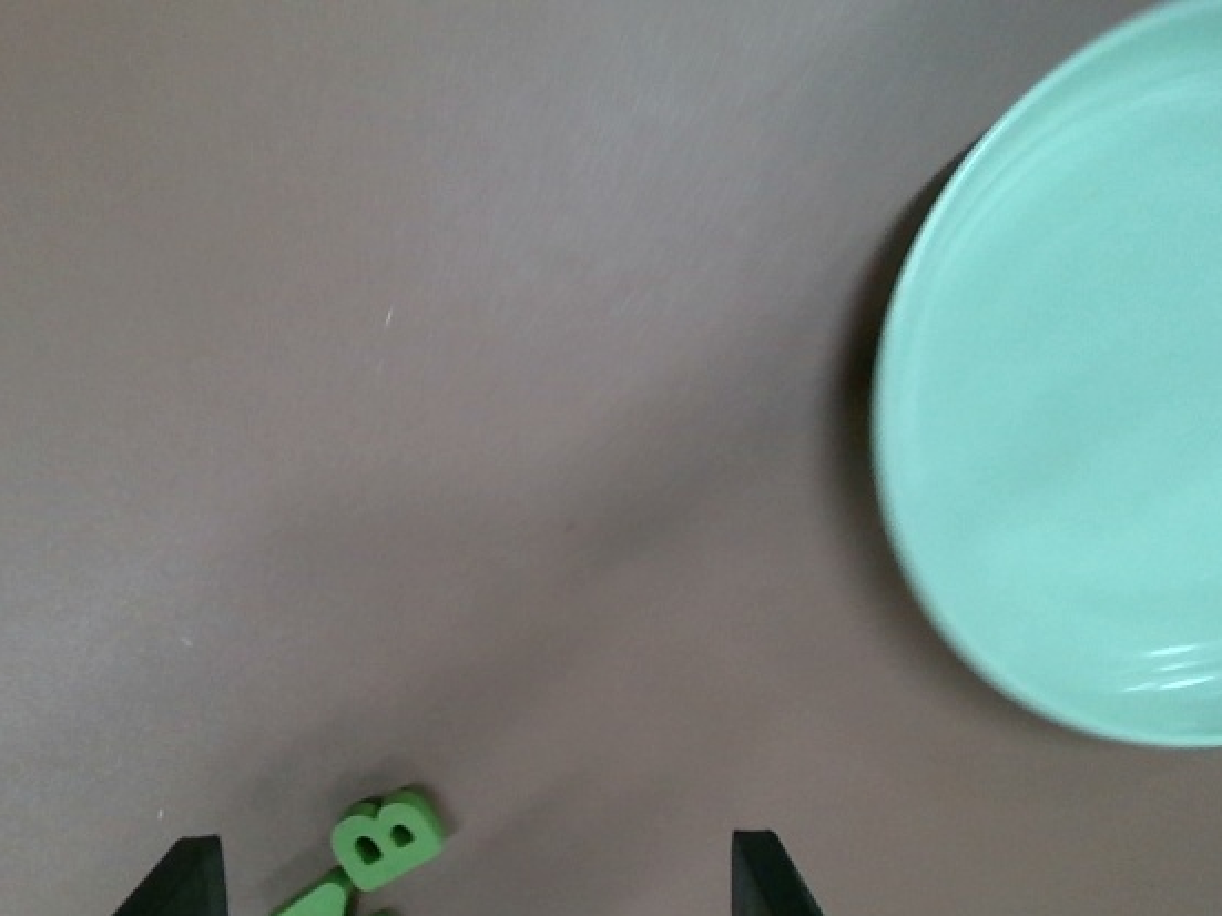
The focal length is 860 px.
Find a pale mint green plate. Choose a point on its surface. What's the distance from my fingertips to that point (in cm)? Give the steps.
Where the fingertips would meet: pixel (478, 848), depth ~ 16.4 cm
Pale mint green plate: pixel (1058, 371), depth ~ 24.4 cm
Ahead = object depth - fingertip depth = 24.4 - 16.4 = 8.0 cm
Right of the fingertips ~ 16.1 cm
Down from the fingertips ~ -10.7 cm
Distance = sqrt(ahead**2 + right**2 + down**2) = sqrt(8.0**2 + 16.1**2 + (-10.7)**2) = 20.9 cm
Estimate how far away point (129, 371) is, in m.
0.247
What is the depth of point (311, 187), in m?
0.239
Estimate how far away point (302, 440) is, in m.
0.251
